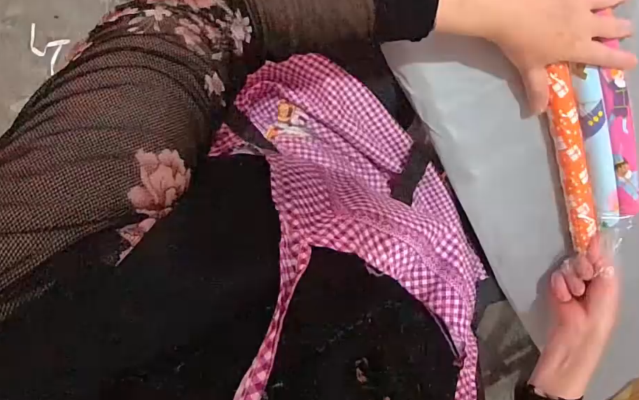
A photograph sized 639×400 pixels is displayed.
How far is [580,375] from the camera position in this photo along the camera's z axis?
1.193ft

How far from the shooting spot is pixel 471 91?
356 millimetres

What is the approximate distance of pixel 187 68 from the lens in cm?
19.9

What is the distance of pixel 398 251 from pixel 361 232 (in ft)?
0.112

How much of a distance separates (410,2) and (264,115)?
20.2 cm

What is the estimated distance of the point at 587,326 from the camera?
366 millimetres

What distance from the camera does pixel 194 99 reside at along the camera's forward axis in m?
0.200

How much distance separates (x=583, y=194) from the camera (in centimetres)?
36.4

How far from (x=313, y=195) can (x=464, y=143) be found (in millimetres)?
187

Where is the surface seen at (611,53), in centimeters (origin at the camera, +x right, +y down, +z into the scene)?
(24.5, -12.2, 28.9)

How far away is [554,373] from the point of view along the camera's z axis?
0.375 m

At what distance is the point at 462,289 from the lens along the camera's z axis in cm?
29.4

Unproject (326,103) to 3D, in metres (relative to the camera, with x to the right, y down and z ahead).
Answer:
(0.006, -0.091, 0.404)

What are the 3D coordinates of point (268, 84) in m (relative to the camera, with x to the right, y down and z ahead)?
(-0.052, -0.111, 0.410)

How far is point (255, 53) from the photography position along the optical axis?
263 mm
